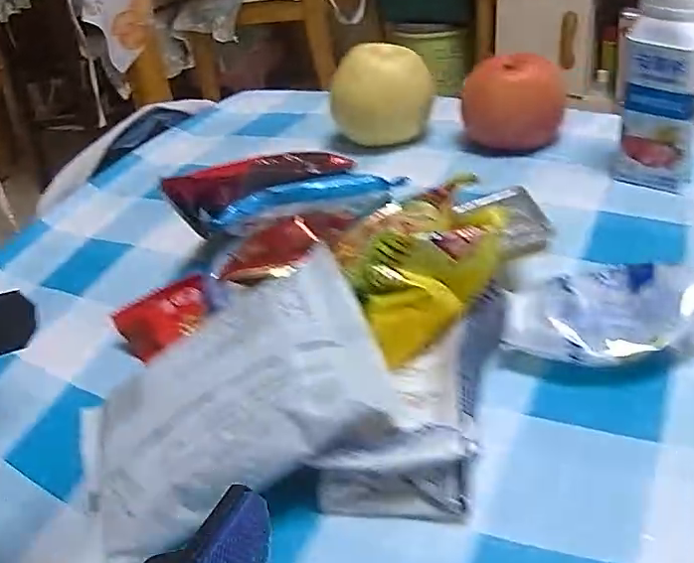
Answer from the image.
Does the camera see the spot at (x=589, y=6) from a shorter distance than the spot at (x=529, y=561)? No
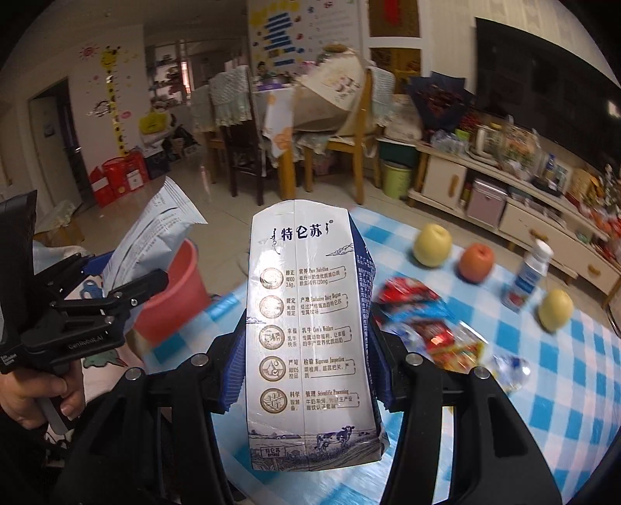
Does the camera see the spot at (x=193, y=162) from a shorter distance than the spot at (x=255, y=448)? No
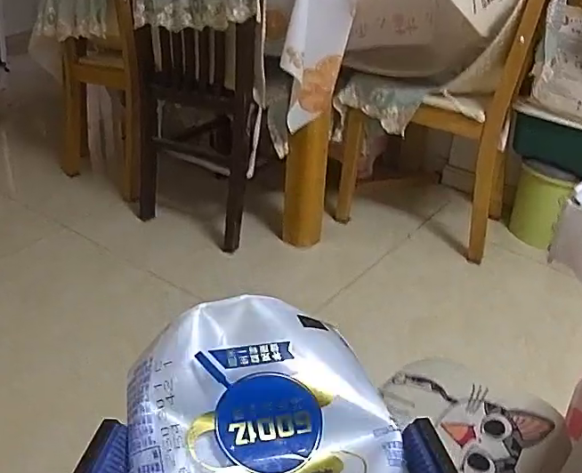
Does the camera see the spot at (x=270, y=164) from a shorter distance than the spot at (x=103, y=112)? Yes
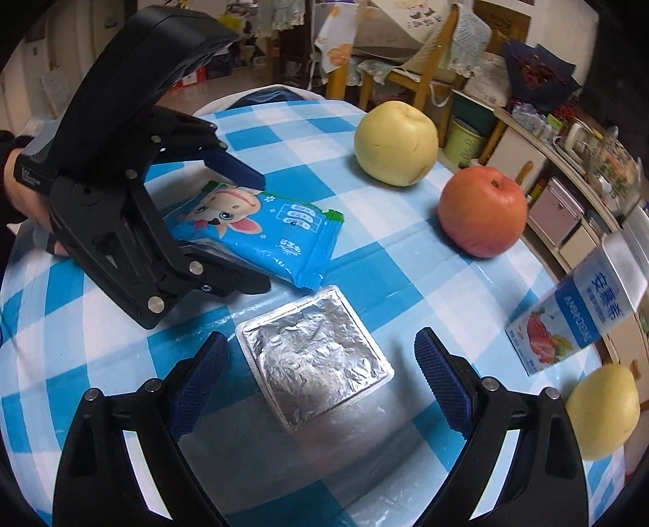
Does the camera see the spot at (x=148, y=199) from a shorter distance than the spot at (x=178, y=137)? Yes
